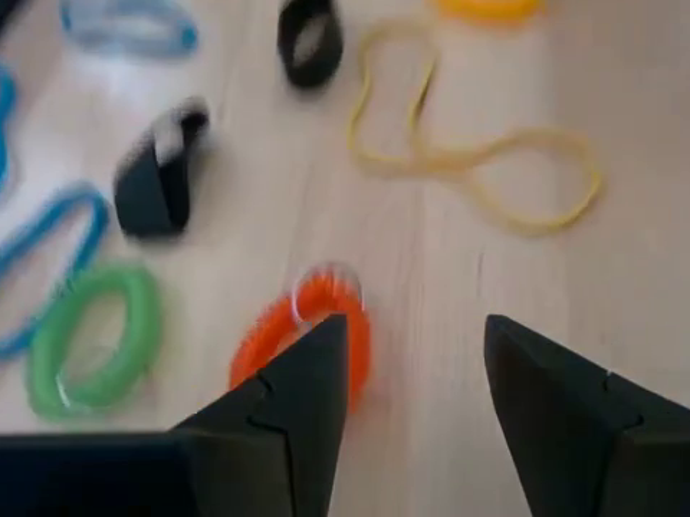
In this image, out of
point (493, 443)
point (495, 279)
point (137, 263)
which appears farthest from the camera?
point (137, 263)

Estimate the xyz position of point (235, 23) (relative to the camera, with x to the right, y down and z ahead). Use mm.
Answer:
(-54, -116, 235)

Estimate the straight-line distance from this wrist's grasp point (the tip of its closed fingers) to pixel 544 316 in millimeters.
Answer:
57

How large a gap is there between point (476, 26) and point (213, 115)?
12.4 cm

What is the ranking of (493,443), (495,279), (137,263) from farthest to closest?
(137,263) > (495,279) > (493,443)

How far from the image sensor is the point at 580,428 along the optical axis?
0.214ft

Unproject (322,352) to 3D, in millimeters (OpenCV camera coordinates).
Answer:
(-4, 17, 83)

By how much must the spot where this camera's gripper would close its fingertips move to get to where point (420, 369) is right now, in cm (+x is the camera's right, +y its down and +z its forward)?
(0.5, 1.6, 3.6)

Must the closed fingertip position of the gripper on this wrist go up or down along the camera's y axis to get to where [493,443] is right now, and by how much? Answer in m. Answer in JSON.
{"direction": "down", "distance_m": 0.035}

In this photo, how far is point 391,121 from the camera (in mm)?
189

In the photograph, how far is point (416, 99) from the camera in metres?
0.192

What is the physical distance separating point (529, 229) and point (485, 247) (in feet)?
0.056

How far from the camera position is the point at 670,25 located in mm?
185

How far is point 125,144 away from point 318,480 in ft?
0.605

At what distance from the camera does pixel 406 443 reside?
0.135 metres

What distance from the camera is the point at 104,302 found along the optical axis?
17.5 cm

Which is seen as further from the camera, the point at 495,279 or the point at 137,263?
the point at 137,263

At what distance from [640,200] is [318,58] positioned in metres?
0.137

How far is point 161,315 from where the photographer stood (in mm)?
169

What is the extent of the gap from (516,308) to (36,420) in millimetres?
162

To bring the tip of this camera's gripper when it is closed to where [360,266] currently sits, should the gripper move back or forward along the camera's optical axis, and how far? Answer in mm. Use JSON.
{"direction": "forward", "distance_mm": 55}

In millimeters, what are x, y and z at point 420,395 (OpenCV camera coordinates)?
(23, 42, 140)

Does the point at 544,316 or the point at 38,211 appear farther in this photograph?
the point at 38,211

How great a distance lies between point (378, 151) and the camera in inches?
7.24

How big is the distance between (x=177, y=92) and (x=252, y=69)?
3.6cm

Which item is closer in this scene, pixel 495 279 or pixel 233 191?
pixel 495 279

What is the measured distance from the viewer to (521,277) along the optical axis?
150mm
